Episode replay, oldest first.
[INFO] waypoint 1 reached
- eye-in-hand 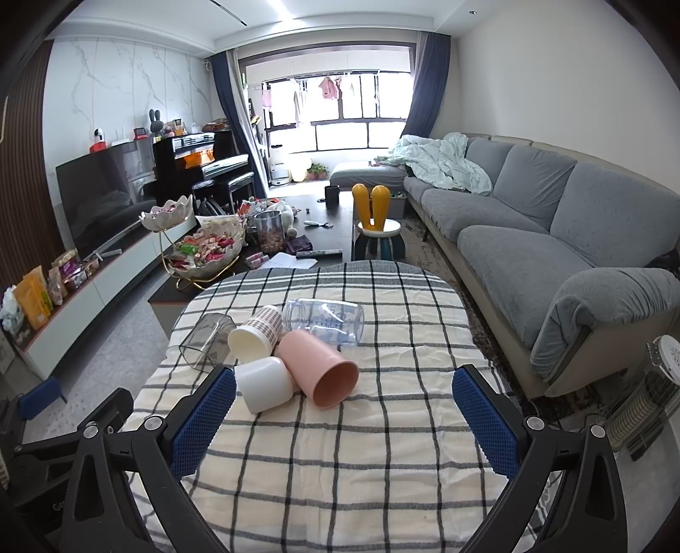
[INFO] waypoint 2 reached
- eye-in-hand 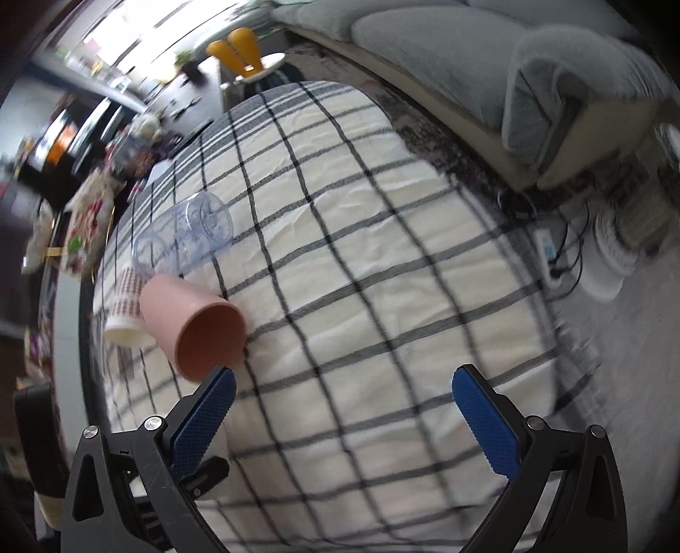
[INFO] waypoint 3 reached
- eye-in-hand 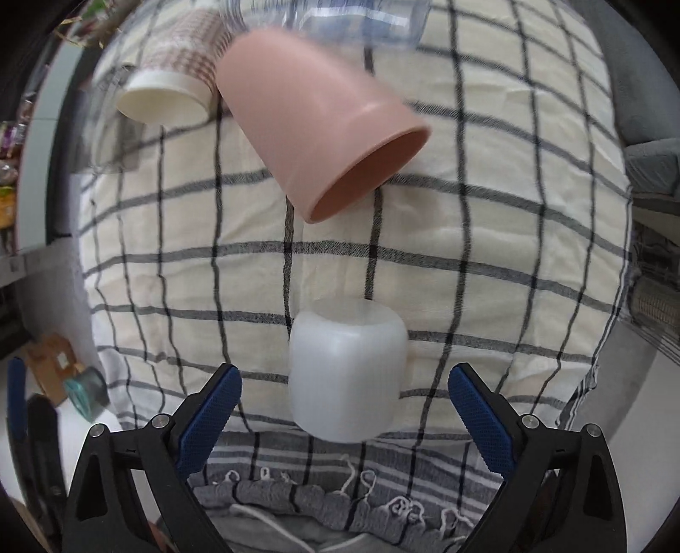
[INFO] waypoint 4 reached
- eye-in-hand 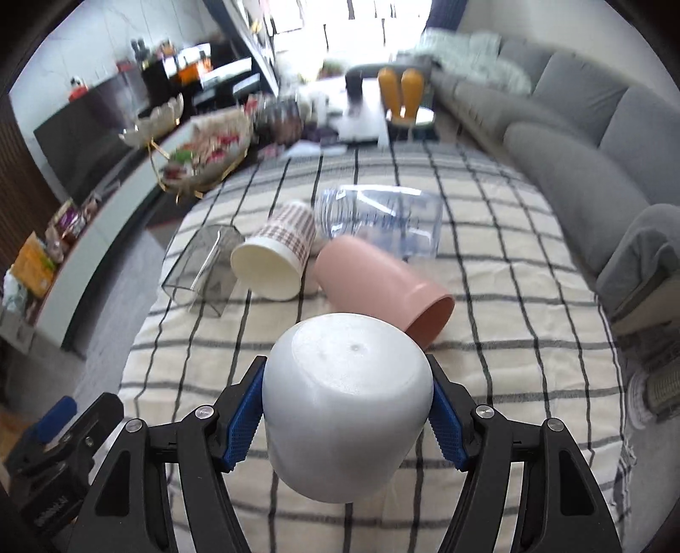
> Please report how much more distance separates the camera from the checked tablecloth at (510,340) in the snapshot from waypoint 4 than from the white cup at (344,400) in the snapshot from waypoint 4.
0.129 m
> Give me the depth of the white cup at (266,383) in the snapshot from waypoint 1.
0.297 m
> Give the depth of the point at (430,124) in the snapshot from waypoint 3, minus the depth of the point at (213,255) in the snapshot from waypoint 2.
-0.113 m
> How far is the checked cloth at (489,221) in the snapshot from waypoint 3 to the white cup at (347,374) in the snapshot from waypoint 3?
0.125 m
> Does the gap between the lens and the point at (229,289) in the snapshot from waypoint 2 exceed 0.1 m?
yes
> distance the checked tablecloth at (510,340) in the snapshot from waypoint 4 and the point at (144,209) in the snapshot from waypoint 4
1.922 m
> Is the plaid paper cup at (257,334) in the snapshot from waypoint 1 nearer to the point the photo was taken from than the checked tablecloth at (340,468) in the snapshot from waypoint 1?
no
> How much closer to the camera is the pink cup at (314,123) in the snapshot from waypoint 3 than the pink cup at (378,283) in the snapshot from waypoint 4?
0.098 m
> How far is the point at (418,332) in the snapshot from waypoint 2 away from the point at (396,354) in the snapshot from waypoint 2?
0.022 m
